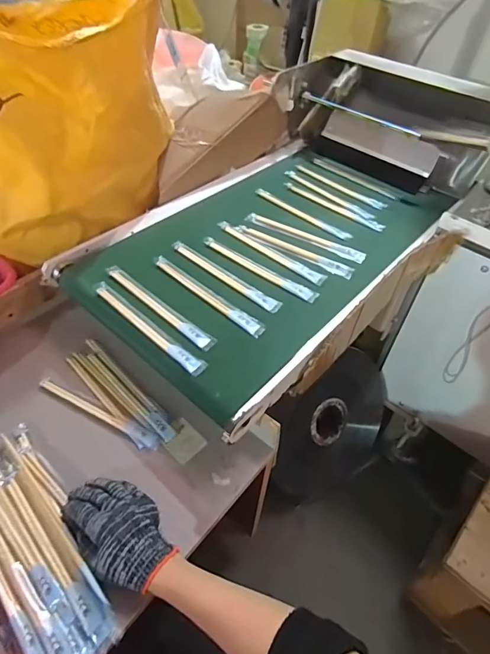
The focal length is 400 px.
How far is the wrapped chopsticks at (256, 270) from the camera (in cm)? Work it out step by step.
Opposite edges: (203, 241), (315, 299)
Physical size ≈ 20.8 cm
Apparent size = sqrt((315 - 203)^2 + (299 - 241)^2) = 126 px
Depth = focal length * physical size / apparent size = 400 * 20.8 / 126 = 66.0 cm
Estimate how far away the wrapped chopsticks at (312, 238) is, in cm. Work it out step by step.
Opposite edges: (247, 216), (364, 259)
Physical size ≈ 22.8 cm
Apparent size = sqrt((364 - 247)^2 + (259 - 216)^2) = 125 px
Depth = focal length * physical size / apparent size = 400 * 22.8 / 125 = 73.0 cm
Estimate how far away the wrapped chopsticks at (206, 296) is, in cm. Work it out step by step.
Opposite edges: (156, 258), (262, 333)
Physical size ≈ 19.9 cm
Apparent size = sqrt((262 - 156)^2 + (333 - 258)^2) = 130 px
Depth = focal length * physical size / apparent size = 400 * 19.9 / 130 = 61.2 cm
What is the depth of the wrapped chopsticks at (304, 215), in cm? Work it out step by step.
Opposite edges: (256, 191), (350, 239)
Physical size ≈ 20.7 cm
Apparent size = sqrt((350 - 256)^2 + (239 - 191)^2) = 106 px
Depth = focal length * physical size / apparent size = 400 * 20.7 / 106 = 78.1 cm
